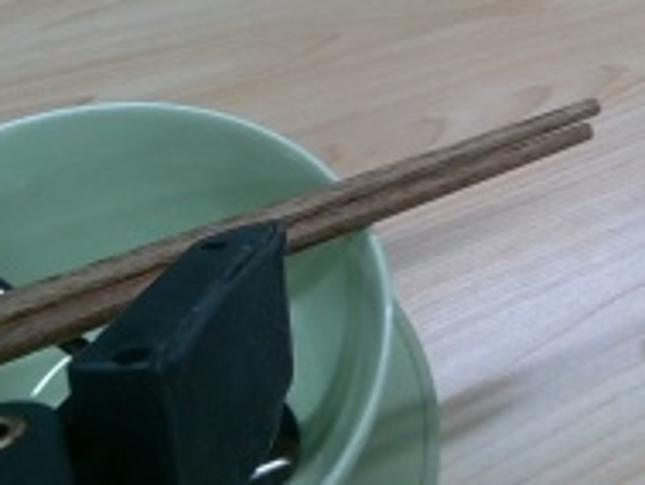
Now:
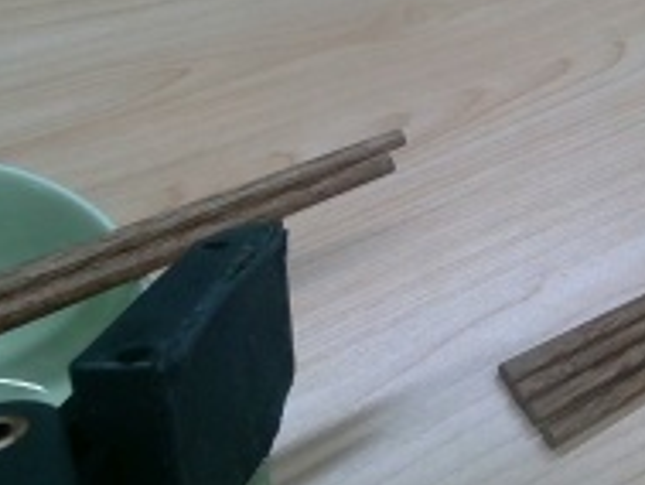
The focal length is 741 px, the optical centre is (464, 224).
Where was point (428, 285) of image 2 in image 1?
[578, 254]
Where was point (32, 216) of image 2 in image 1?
[250, 164]
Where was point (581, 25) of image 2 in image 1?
out of view
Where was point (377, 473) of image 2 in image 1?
[539, 429]
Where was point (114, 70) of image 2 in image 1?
[268, 31]
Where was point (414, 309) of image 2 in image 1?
[566, 276]
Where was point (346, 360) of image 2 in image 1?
[504, 320]
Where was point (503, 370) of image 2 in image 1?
out of view
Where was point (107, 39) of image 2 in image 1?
[259, 2]
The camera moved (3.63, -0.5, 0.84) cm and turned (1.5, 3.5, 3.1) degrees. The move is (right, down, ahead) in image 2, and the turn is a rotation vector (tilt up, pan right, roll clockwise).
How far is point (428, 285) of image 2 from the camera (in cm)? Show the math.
In image 1: (578, 254)
Lens distortion: small
Without the rotation = (578, 254) rotated by (-1.5, -3.5, -3.1) degrees = (534, 268)
Shift in x = 534 − 428 = 106 px
Pixels from centre = 534 − 464 = 70 px
Depth = (focal length × move right − pixels from centre × move ahead) ÷ shift = (741 × 3.63 − 70 × 0.84) ÷ 106 = (2689.83 − 58.8) ÷ 106 = 2631.03 ÷ 106 = 24.8 cm
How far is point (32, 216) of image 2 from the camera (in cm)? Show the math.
In image 1: (250, 164)
Lens distortion: small
Without the rotation = (250, 164) rotated by (-1.5, -3.5, -3.1) degrees = (198, 196)
Shift in x = 198 − 32 = 166 px
Pixels from centre = 198 − 464 = -266 px
Depth = (focal length × move right − pixels from centre × move ahead) ÷ shift = (741 × 3.63 − (-266) × 0.84) ÷ 166 = (2689.83 − (-223.44)) ÷ 166 = 2913.27 ÷ 166 = 17.5 cm
